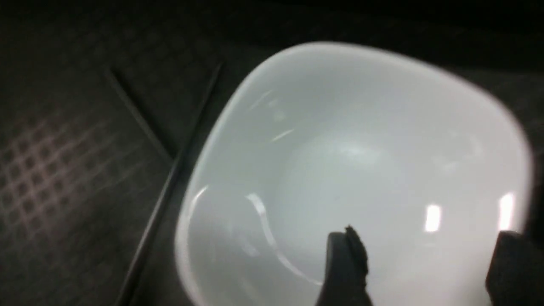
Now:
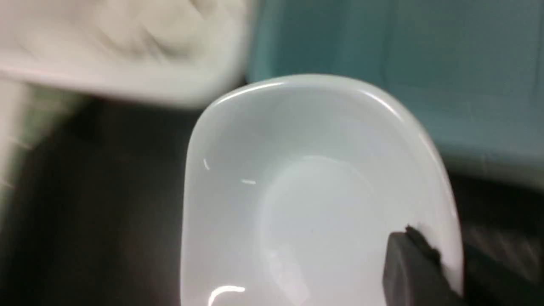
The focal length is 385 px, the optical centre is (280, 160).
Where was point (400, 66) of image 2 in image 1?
out of view
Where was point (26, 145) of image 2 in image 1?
out of view
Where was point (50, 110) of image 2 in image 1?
out of view
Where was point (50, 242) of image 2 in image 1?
out of view
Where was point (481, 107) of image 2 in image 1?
out of view
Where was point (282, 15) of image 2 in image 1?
out of view
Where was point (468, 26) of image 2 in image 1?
out of view
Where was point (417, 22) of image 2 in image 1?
out of view
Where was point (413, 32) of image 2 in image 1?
out of view
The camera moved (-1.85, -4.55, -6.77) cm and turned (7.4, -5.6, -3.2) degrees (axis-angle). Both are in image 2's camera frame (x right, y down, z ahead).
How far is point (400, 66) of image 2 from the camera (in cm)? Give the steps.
Match in image 1: out of view, so can't triangulate
Depth by eye: about 28.3 cm
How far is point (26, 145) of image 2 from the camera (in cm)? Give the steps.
Match in image 1: out of view, so can't triangulate
Depth by eye: about 36.8 cm
